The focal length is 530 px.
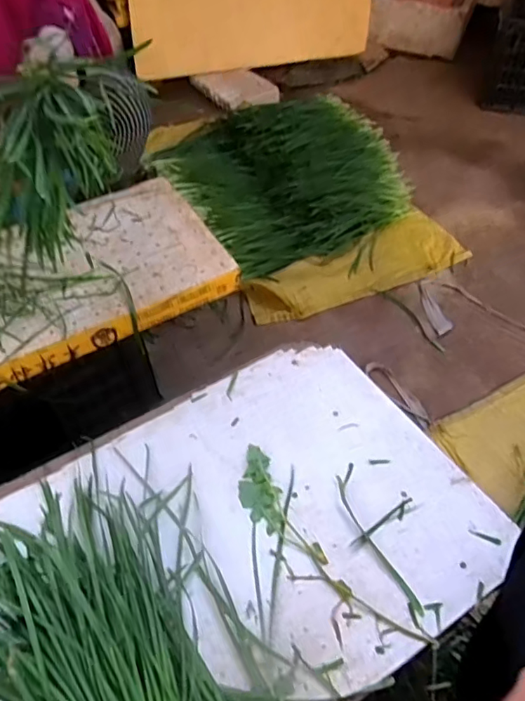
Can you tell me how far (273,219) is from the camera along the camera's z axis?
1293 mm

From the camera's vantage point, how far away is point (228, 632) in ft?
1.694

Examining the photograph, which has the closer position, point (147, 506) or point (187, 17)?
point (147, 506)

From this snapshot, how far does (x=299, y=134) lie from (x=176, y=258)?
69.6 centimetres

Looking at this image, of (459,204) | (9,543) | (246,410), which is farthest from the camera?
(459,204)

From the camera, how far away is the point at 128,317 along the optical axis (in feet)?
2.596

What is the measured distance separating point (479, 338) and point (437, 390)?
0.154m

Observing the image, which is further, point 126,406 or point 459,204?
point 459,204

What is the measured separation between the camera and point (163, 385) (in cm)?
102.2

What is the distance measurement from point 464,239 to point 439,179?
0.724 feet

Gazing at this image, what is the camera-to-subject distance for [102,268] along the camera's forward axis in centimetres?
85.8

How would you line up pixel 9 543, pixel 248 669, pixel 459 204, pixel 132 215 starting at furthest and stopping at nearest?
pixel 459 204 → pixel 132 215 → pixel 9 543 → pixel 248 669

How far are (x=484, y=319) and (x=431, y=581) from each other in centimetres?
69.8

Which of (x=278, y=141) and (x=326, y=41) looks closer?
(x=278, y=141)

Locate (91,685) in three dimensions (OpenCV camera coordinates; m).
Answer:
(-0.149, 0.292, 0.466)

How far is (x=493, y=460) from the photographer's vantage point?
2.954 feet

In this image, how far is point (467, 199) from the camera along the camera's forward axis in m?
1.333

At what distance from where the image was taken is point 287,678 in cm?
48.6

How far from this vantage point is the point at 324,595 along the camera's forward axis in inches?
21.11

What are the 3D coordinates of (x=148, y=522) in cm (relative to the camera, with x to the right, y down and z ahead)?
(-12.7, 19.0, 59.2)

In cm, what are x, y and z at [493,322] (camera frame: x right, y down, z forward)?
(47.3, -5.7, 109.4)

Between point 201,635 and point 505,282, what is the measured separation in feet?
3.150

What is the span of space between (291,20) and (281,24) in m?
0.037
